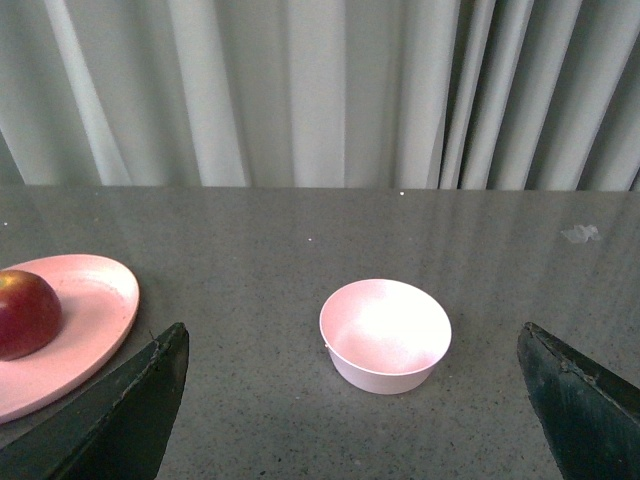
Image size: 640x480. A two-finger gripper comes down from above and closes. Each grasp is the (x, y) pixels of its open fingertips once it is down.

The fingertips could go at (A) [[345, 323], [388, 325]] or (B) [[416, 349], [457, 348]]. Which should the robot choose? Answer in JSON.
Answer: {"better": "B", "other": "too_narrow"}

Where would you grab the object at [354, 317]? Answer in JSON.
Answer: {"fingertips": [[407, 345], [464, 346]]}

